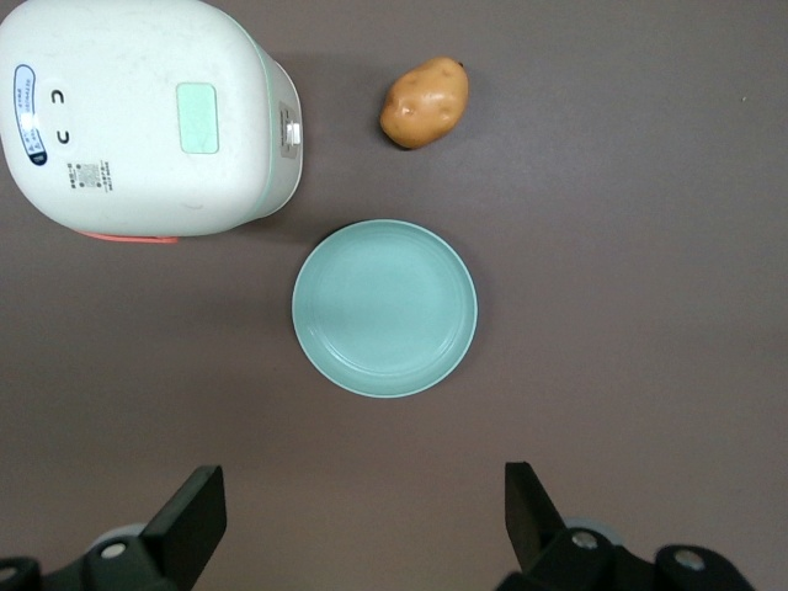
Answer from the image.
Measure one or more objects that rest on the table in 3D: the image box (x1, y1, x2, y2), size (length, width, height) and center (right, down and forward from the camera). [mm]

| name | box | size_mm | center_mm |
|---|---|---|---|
| turquoise plate | [292, 219, 478, 398] | [193, 191, 18] | [-10, 17, 521] |

